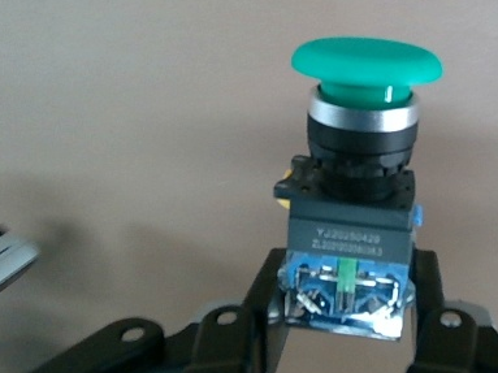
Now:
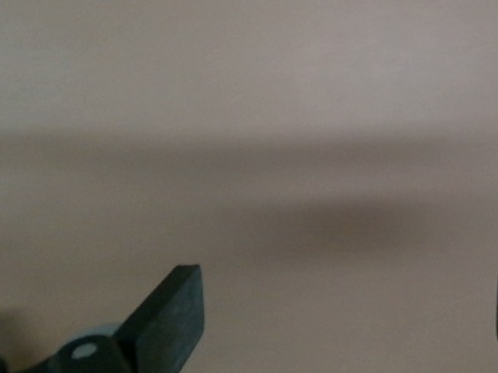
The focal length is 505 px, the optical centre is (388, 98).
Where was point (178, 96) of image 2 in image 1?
out of view
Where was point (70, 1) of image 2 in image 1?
out of view
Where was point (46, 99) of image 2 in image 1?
out of view
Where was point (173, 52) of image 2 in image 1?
out of view
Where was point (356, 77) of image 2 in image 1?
out of view
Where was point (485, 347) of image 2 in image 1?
out of view
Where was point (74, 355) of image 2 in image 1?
on the gripper
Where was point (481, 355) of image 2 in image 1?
out of view
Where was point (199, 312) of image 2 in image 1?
on the gripper
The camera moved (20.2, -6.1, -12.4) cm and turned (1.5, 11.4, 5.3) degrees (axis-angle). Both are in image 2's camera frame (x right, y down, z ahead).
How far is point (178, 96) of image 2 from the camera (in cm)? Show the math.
Same point in image 1: out of view, so can't triangulate
Estimated depth ≈ 48.5 cm
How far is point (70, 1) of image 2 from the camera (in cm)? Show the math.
Same point in image 1: out of view, so can't triangulate
Estimated depth ≈ 47.9 cm
